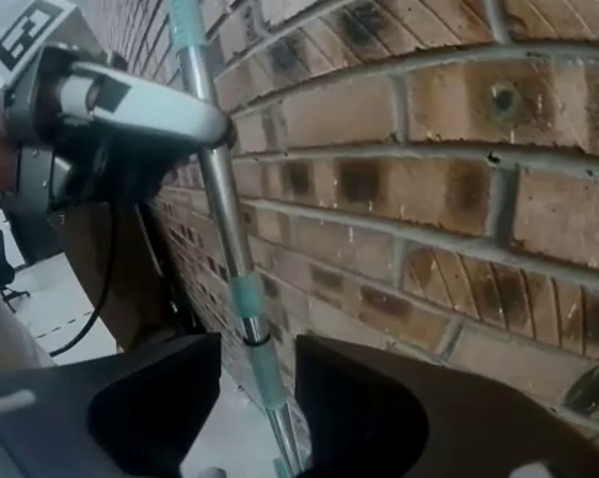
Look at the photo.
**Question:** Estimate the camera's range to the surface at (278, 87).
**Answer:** 19.1 centimeters

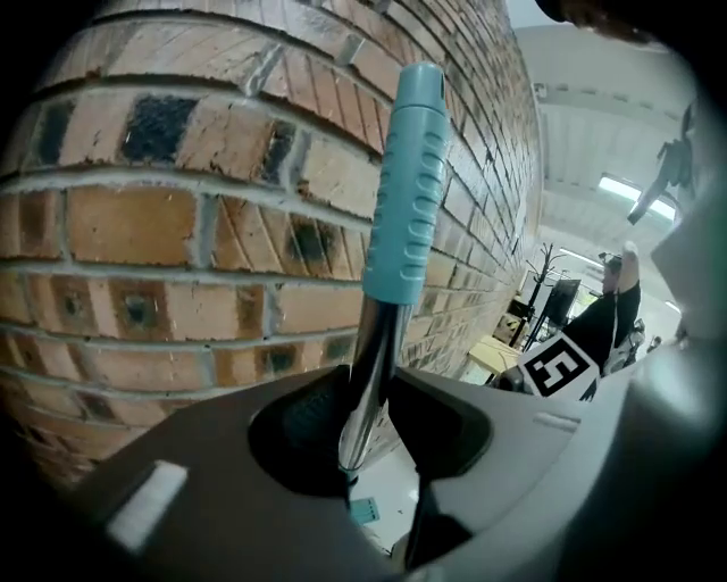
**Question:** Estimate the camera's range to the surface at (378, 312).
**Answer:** 7.0 centimeters

